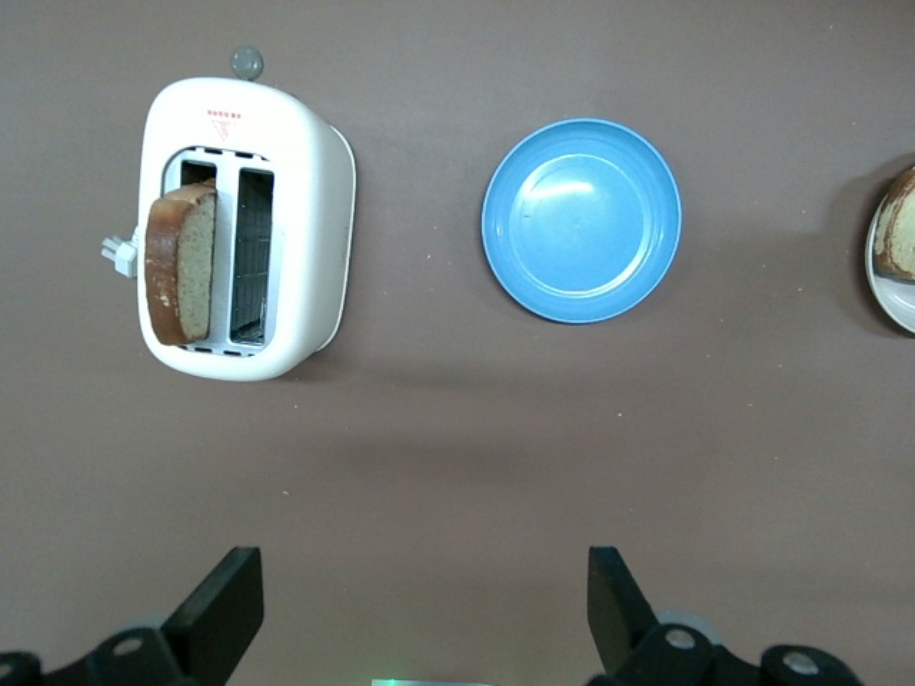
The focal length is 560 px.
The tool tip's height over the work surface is forty-three centimetres.
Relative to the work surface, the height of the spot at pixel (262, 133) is sixteen centimetres.
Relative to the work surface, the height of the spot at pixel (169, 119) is sixteen centimetres.
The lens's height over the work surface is fifty-eight centimetres.
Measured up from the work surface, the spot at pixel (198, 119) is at sixteen centimetres.
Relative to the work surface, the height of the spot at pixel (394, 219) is zero centimetres.
